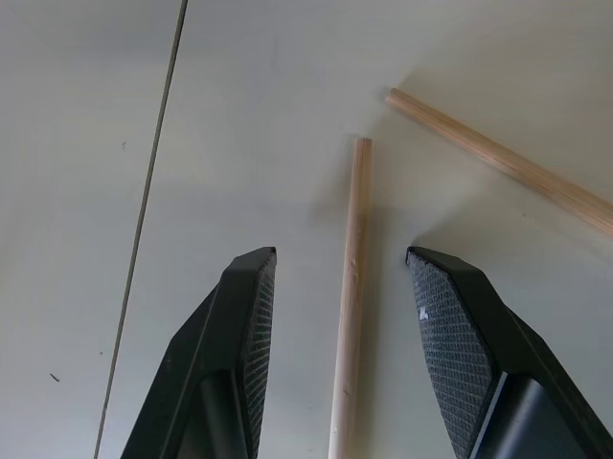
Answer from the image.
Q1. What distance is point x=498, y=326 from the camera at? Answer in a sentence.
A1. The camera sees point x=498, y=326 at a depth of 6.6 centimeters.

Q2. What distance is point x=363, y=144 from the camera at? Answer in a sentence.
A2. The camera sees point x=363, y=144 at a depth of 10.9 centimeters.

Q3. What distance is point x=419, y=104 from the camera at? Answer in a sentence.
A3. The camera sees point x=419, y=104 at a depth of 10.4 centimeters.

